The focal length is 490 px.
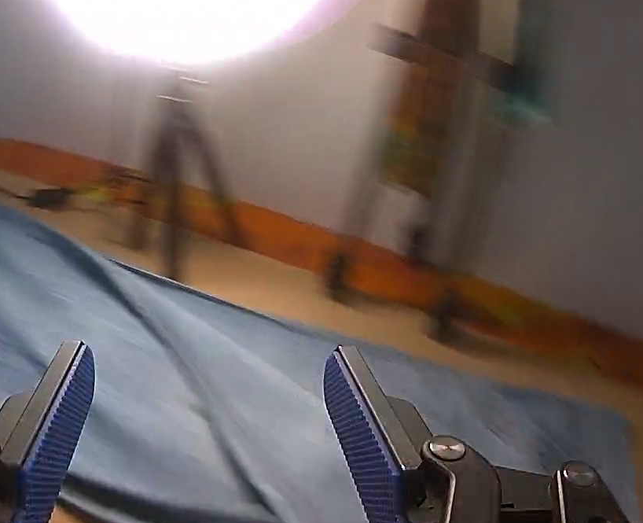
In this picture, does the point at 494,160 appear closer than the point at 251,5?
No

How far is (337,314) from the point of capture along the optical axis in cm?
46.1

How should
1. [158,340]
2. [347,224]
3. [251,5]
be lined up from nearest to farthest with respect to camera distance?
[251,5], [158,340], [347,224]

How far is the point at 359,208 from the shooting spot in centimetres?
53.4

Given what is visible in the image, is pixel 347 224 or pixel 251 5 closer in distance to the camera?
pixel 251 5

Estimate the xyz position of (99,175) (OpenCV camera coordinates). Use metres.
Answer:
(-0.295, -0.114, 0.596)

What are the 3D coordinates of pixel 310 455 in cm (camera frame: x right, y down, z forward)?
(-0.2, 14.4, 34.4)

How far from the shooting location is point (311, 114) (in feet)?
1.623

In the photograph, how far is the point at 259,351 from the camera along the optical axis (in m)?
0.411

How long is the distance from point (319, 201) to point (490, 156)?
20.1 centimetres

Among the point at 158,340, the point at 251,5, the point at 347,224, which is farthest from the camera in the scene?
the point at 347,224

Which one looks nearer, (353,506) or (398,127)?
(353,506)

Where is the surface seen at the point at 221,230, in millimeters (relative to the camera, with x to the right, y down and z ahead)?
(-111, -34, 532)

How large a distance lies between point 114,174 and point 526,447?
1.893 ft

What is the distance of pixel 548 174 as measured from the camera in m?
0.445

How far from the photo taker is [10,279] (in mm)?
422

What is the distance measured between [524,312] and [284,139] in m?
0.325

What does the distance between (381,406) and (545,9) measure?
378 millimetres

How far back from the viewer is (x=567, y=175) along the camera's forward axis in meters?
0.439

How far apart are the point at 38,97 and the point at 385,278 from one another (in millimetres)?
558

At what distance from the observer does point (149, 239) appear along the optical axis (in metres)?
0.501

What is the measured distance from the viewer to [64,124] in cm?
62.4

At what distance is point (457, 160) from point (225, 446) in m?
0.337
